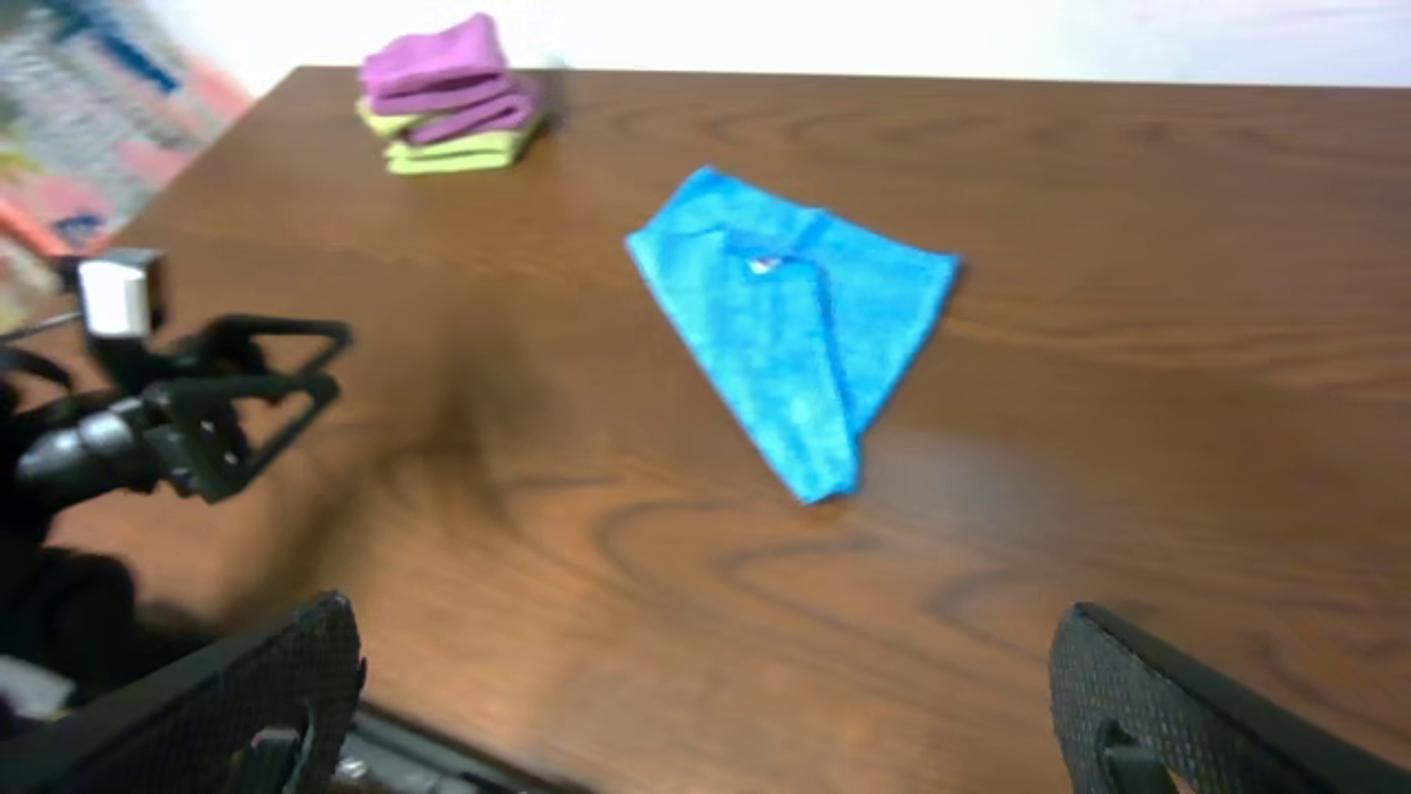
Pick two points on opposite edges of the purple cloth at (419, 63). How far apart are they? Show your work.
Real span ≈ 14.6 cm
Endpoints: (361, 81), (497, 41)
Apparent span = √((497 - 361)² + (81 - 41)²) = 142 px
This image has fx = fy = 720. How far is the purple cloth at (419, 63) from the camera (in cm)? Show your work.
Depth = focal length × real span / apparent span = 720 × 14.6 / 142 = 74.0 cm
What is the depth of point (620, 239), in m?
0.696
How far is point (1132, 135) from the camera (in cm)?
64.1
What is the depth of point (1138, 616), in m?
0.417
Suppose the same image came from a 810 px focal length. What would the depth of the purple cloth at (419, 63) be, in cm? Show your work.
Depth = focal length × real span / apparent span = 810 × 14.6 / 142 = 83.3 cm
